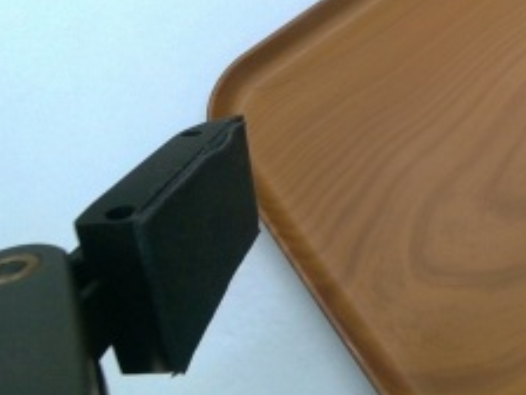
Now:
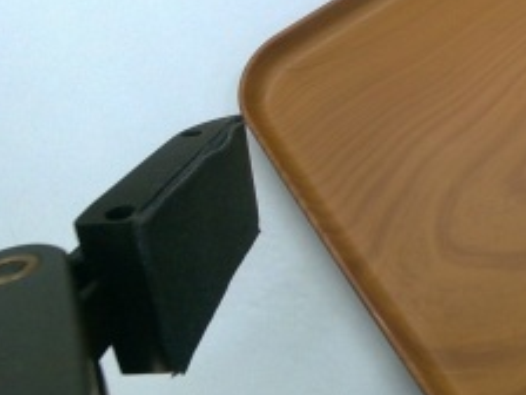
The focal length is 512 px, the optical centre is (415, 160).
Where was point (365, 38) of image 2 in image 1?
[335, 52]
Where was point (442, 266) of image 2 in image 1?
[417, 288]
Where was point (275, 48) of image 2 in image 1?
[244, 67]
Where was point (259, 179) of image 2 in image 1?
hidden
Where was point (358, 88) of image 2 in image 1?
[329, 104]
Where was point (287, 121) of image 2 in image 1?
[258, 142]
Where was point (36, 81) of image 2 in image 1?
[8, 112]
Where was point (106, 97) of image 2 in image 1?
[78, 126]
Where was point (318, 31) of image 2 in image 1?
[287, 48]
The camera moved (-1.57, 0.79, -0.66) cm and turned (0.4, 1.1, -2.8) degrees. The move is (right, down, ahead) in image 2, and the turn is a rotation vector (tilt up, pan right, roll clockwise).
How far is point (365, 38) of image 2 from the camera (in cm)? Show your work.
Match in image 1: (335, 52)
Lens distortion: small
Corrected for the turn = (335, 52) rotated by (-0.4, -1.1, 2.8) degrees = (330, 51)
Shift in x = 330 − 365 = -35 px
Pixels from centre = 330 − 415 = -85 px
Depth = (focal length × move right − pixels from centre × move ahead) / shift = (512 × (-1.57) − (-85) × (-0.66)) / (-35) = (-803.84 − 56.1) / (-35) = -859.94 / (-35) = 24.6 cm
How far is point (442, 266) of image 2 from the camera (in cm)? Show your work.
Match in image 1: (417, 288)
Lens distortion: small
Corrected for the turn = (417, 288) rotated by (-0.4, -1.1, 2.8) degrees = (401, 292)
Shift in x = 401 − 442 = -41 px
Pixels from centre = 401 − 415 = -14 px
Depth = (focal length × move right − pixels from centre × move ahead) / shift = (512 × (-1.57) − (-14) × (-0.66)) / (-41) = (-803.84 − 9.24) / (-41) = -813.08 / (-41) = 19.8 cm
